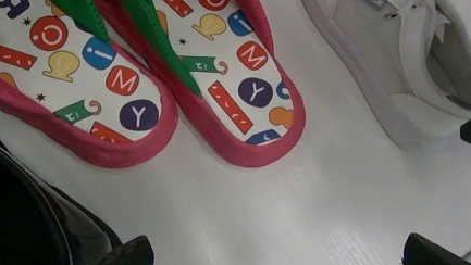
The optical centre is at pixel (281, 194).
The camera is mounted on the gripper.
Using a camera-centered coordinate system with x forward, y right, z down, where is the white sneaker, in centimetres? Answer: (33.9, 7.6, -15.3)
